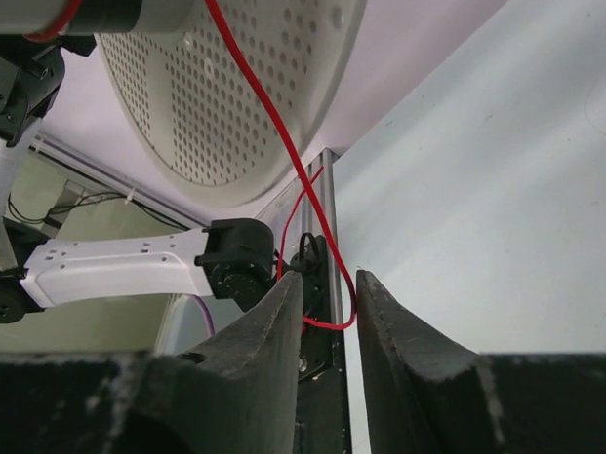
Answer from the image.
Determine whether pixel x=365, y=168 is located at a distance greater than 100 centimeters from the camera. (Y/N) N
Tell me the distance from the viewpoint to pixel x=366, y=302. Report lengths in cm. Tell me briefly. 11.5 centimeters.
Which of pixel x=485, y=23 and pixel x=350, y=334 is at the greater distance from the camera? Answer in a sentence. The farther one is pixel x=485, y=23.
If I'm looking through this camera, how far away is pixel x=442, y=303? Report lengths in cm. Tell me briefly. About 36.4 centimeters.
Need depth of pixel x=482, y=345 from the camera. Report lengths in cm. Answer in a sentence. It's 31.1 centimeters away.
